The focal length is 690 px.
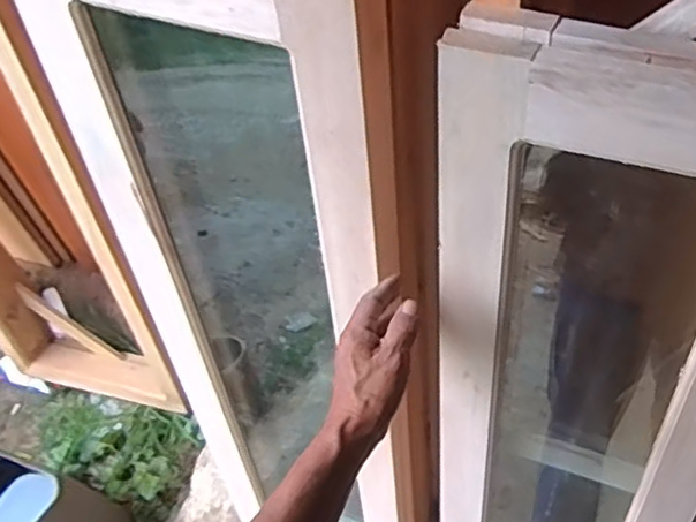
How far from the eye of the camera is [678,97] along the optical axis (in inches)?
17.58

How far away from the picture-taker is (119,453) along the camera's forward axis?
1780 millimetres

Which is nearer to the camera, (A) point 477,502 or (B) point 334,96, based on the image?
(B) point 334,96

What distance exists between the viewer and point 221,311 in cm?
243.1

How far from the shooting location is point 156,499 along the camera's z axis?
1678 millimetres

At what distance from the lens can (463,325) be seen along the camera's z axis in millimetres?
688

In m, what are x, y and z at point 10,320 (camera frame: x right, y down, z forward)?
(-0.789, 0.157, 1.864)

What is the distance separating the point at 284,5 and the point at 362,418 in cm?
33.8

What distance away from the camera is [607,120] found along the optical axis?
480 mm

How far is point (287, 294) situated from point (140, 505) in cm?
109.1

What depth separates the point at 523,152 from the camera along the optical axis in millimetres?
537

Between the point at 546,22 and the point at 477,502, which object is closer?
the point at 546,22

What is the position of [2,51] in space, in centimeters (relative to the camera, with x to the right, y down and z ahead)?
(-51.8, -32.0, 124.5)

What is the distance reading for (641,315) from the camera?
95.0cm

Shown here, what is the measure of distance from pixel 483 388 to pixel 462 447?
0.120 meters

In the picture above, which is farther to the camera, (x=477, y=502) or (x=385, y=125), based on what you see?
(x=477, y=502)

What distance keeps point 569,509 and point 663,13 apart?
3.274 feet

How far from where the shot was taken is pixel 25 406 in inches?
76.89

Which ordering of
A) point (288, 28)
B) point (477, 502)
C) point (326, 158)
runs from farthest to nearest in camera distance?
1. point (477, 502)
2. point (326, 158)
3. point (288, 28)

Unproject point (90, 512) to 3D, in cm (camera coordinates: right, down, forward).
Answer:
(-51.4, 52.5, 151.6)

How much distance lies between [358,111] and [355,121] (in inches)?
0.44

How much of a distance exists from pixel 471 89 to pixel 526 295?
2.152 m

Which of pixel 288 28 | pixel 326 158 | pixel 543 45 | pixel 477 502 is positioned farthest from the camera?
pixel 477 502
